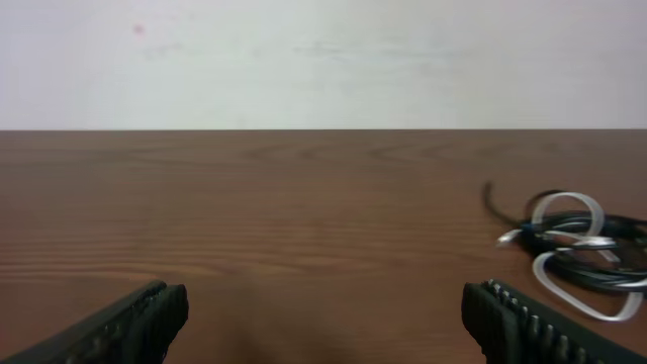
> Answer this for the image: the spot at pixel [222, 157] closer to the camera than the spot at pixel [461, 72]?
yes
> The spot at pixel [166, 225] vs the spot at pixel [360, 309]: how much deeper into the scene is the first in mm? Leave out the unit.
83
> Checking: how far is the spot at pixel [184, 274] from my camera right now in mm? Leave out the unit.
309
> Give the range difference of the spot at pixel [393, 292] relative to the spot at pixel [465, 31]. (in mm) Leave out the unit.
-263
